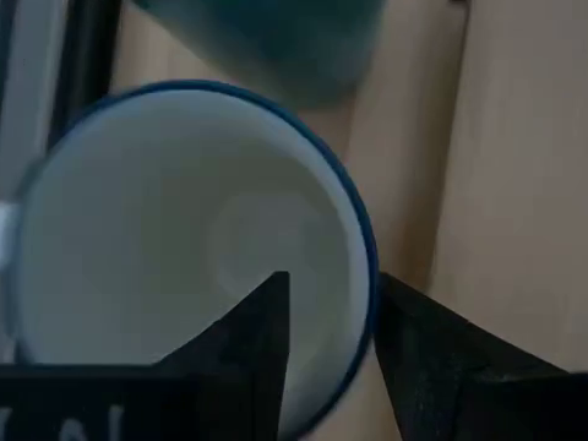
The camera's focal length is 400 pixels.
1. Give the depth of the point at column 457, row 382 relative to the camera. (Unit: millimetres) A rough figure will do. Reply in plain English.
The range from the camera to the point at column 457, row 382 is 60 millimetres.
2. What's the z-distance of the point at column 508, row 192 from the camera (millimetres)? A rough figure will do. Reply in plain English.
Relative to the camera, the point at column 508, row 192 sits at a depth of 123 millimetres.
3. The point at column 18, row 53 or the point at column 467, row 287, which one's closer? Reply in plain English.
Looking at the point at column 467, row 287 and the point at column 18, row 53, the camera sits closer to the point at column 467, row 287.
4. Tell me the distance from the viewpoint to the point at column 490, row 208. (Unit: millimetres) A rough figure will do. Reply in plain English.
In camera coordinates, the point at column 490, row 208 has a depth of 124 millimetres.
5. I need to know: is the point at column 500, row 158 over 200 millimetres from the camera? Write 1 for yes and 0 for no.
0
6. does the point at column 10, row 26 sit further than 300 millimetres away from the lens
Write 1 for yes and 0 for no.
0
